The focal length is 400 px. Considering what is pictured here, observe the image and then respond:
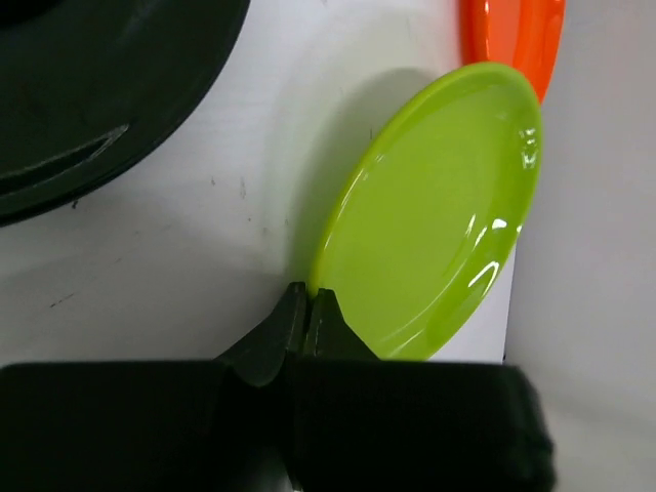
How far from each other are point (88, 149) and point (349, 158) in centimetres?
9.9

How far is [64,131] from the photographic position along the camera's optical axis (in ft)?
0.250

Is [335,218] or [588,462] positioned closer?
[335,218]

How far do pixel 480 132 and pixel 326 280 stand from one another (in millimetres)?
105

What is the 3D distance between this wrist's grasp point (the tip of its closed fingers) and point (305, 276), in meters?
0.008

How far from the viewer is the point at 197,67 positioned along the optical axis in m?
0.089

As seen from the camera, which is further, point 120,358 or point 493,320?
point 493,320

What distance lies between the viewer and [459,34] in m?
0.211

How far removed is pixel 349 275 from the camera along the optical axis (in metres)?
0.166

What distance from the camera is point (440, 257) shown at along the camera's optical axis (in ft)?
0.717

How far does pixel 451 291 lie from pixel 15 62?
21.3 cm

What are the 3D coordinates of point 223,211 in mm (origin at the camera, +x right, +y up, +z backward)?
(-31, 11, -119)

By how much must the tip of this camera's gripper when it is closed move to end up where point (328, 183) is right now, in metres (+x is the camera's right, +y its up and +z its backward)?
(0.006, 0.042, -0.003)

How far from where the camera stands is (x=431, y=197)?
190mm

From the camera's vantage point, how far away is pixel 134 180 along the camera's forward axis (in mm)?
97

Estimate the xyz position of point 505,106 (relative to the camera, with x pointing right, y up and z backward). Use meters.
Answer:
(0.080, 0.065, -0.180)

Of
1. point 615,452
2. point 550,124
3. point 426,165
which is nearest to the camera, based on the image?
point 426,165

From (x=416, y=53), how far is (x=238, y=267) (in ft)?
0.426

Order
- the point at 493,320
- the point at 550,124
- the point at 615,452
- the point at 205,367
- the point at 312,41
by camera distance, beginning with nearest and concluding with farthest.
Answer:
the point at 205,367 → the point at 312,41 → the point at 493,320 → the point at 550,124 → the point at 615,452

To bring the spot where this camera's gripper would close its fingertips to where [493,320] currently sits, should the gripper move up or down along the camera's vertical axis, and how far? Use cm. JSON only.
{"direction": "down", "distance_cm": 4.8}

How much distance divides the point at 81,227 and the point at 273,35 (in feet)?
0.254

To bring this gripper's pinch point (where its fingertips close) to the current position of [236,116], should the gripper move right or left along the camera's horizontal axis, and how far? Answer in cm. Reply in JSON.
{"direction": "left", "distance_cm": 2.0}

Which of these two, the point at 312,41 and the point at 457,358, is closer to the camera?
the point at 312,41

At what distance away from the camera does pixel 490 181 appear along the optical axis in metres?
0.215

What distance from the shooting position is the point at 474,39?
0.687ft

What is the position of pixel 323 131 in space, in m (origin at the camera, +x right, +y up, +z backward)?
(-0.002, 0.043, -0.145)

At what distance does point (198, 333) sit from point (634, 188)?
433mm
